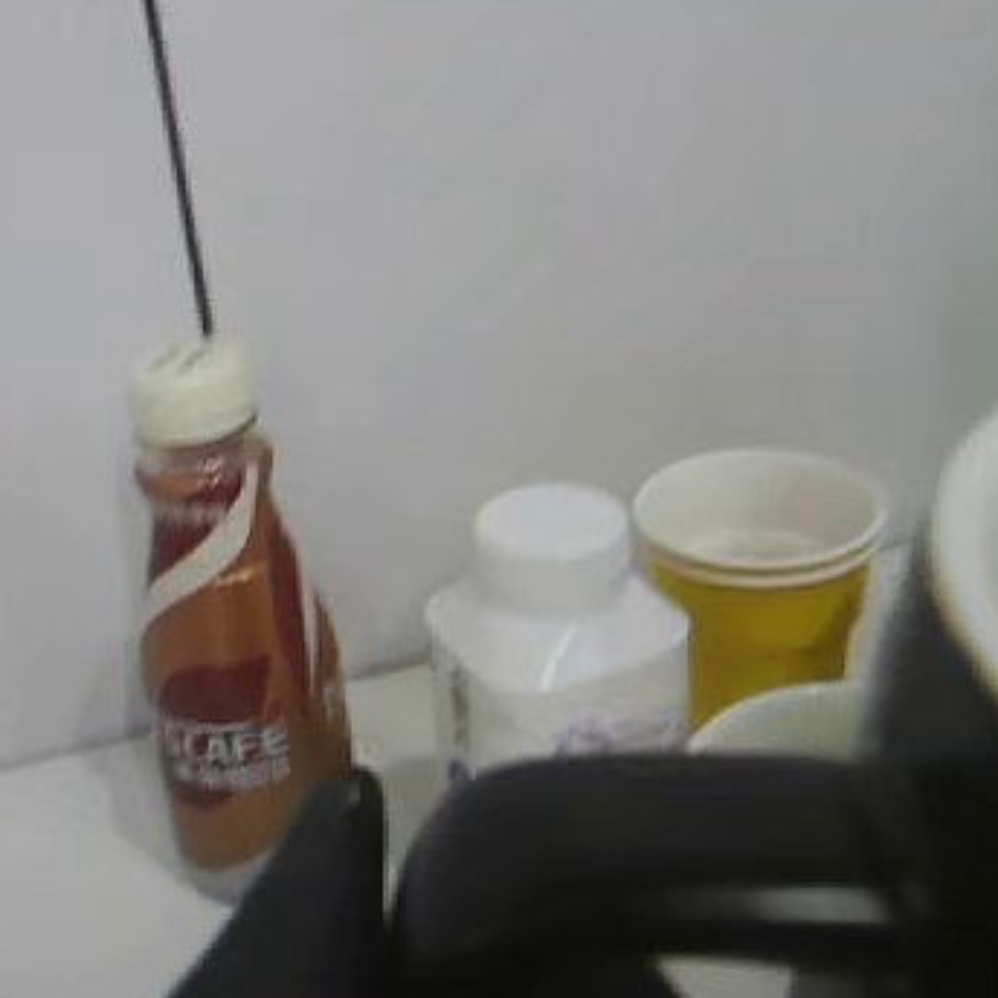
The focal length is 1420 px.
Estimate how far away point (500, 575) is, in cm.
34.6
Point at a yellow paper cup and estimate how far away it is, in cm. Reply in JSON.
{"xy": [761, 535], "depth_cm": 44.9}
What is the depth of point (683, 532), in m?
0.443
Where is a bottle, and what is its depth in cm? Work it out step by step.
Location: (245, 677)
Endpoints: (143, 631), (317, 598)
Span in pixels = sqrt((317 - 143)^2 + (631 - 598)^2) = 177 px
Physical span: about 4.8 cm
Depth = focal length * physical span / span in pixels = 1420 * 4.8 / 177 = 38.5 cm
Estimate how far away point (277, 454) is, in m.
0.479
